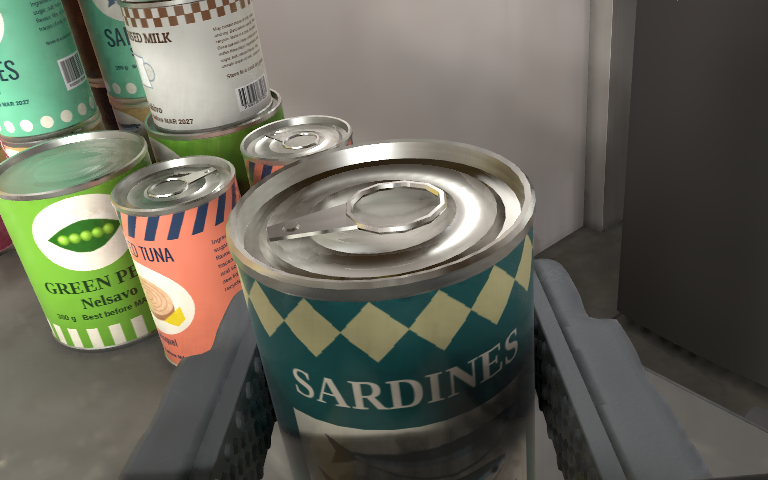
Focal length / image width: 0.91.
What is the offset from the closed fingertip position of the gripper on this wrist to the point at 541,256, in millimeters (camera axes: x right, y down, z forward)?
(488, 35, 2033)

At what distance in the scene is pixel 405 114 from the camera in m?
1.665

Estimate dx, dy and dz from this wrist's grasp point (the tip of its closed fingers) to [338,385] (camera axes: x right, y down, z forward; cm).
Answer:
(-1.1, 0.7, -5.1)

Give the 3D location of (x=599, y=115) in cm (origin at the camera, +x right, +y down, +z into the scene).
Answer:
(64.1, -37.1, 209.2)

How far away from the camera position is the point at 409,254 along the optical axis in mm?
112

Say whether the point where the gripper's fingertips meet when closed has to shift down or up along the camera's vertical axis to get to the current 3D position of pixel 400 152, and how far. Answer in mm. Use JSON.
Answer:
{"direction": "up", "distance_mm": 34}

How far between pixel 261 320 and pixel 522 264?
0.143ft

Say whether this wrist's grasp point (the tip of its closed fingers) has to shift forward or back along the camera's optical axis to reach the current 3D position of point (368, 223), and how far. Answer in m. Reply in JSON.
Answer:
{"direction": "back", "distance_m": 0.045}

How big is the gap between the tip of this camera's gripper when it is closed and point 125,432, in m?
0.188

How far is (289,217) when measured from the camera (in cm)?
12.8

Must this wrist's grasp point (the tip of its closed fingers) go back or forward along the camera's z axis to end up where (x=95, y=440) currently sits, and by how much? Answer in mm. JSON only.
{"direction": "forward", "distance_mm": 133}

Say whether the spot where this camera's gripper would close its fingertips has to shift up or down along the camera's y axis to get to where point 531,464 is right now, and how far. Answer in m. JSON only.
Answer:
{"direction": "down", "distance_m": 0.029}

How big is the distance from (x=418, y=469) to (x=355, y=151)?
63 mm

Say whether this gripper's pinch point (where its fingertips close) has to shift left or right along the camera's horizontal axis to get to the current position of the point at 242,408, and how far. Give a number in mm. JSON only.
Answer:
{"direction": "left", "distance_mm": 28}

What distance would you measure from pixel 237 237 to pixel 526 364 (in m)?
0.055

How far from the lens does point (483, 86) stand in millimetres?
1802

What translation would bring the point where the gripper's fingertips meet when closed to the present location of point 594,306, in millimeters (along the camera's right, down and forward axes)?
(580, 168, 1786)

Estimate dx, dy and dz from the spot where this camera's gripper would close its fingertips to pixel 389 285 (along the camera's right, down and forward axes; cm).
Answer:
(-0.3, -1.0, -6.3)

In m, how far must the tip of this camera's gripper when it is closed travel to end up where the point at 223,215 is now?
0.154

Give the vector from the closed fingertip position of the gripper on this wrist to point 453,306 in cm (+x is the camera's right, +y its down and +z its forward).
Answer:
(0.7, -0.7, -5.8)
